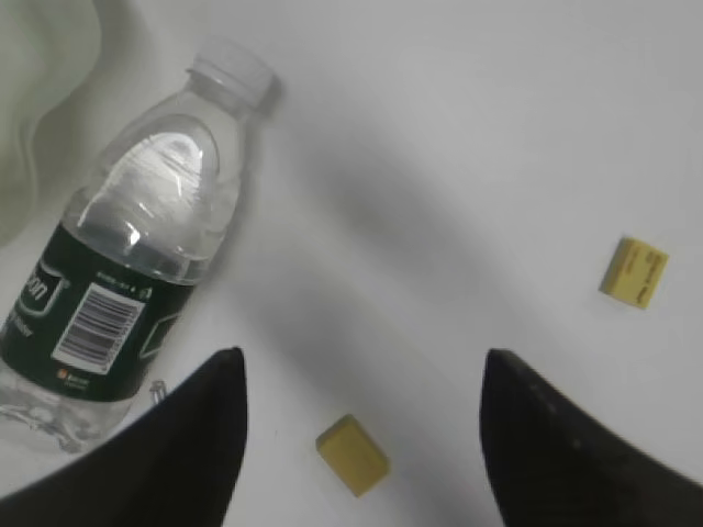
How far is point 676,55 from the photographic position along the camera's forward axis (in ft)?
0.911

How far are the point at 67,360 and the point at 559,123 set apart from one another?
0.801 feet

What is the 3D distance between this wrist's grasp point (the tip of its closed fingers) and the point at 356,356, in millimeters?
153

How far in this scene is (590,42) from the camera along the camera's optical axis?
0.272 m

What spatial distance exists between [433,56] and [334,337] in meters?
0.146

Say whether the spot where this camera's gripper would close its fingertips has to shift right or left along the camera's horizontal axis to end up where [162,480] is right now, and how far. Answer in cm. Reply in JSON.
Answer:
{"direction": "left", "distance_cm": 2.8}

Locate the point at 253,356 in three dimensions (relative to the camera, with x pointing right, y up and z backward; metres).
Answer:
(-0.048, -0.055, -0.265)

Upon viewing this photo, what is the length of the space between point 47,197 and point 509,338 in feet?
0.764

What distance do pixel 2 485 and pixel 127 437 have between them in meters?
0.234

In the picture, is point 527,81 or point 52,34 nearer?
point 52,34

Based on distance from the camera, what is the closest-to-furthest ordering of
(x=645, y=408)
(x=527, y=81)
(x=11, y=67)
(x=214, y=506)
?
(x=214, y=506) < (x=11, y=67) < (x=527, y=81) < (x=645, y=408)

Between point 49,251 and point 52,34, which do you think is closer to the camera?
point 49,251

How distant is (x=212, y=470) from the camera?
0.097 m

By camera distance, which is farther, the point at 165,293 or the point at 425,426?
the point at 425,426

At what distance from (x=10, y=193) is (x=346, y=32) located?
0.170 meters

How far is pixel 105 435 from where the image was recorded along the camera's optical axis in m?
0.225

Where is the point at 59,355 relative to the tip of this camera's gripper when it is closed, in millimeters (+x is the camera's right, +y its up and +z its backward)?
(-108, -9, -78)

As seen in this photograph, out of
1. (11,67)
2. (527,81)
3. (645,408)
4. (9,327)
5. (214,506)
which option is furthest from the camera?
(645,408)

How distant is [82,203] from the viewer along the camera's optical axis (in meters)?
0.204

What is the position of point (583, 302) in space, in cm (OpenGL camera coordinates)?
(12.2, -3.0, -28.4)

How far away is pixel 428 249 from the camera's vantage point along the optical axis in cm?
27.1

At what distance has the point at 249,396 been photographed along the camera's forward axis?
0.267m

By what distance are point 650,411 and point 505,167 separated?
15.6cm

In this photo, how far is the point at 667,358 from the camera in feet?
0.961

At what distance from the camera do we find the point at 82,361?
0.659ft

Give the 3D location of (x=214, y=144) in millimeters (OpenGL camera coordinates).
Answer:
(-54, 40, -215)

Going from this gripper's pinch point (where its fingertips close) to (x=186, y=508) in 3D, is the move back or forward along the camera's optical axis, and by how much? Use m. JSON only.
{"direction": "back", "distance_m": 0.037}
